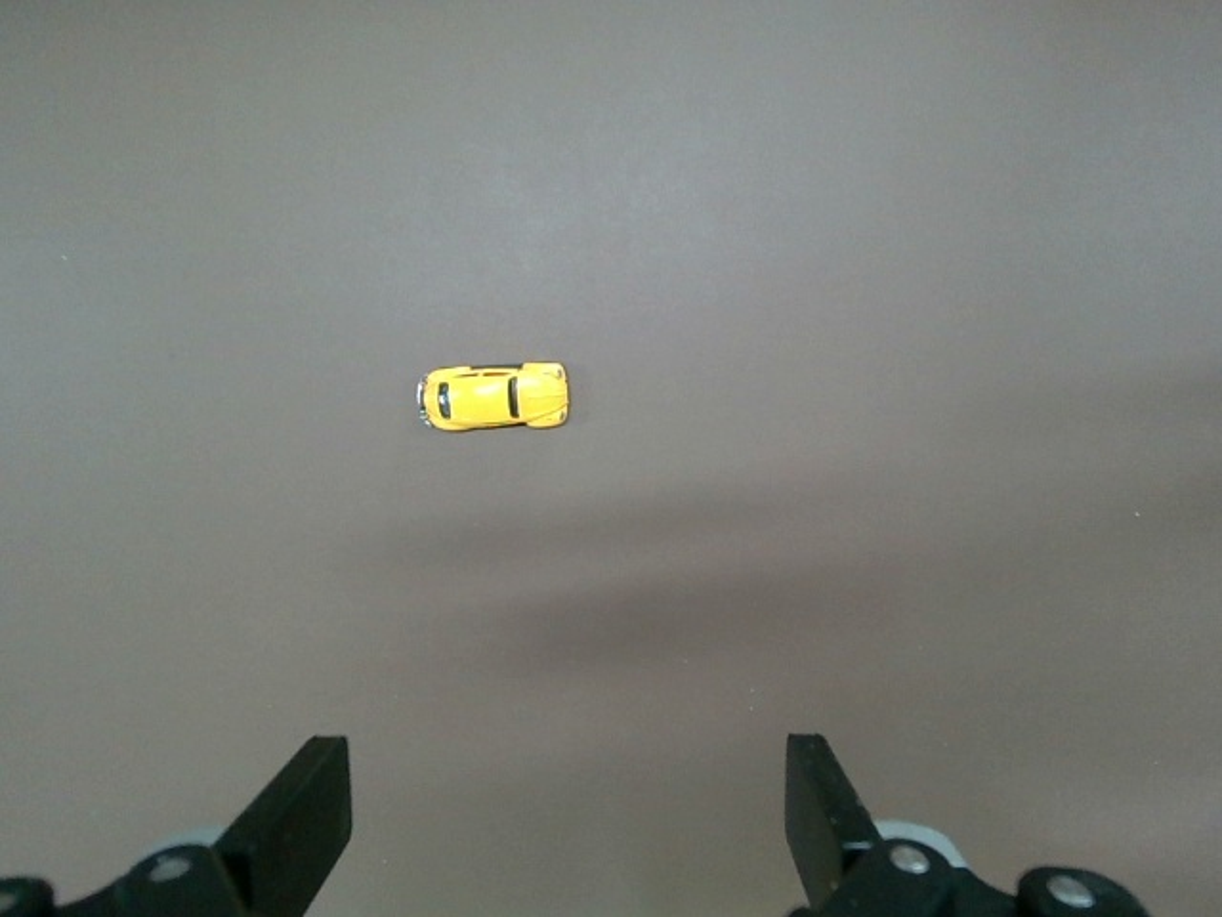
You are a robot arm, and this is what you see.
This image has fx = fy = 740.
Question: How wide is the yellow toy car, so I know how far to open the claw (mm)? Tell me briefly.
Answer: Roughly 45mm.

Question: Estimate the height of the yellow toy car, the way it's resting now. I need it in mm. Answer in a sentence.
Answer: It's 29mm tall.

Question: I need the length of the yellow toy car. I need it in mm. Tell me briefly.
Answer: Roughly 112mm at its longest.

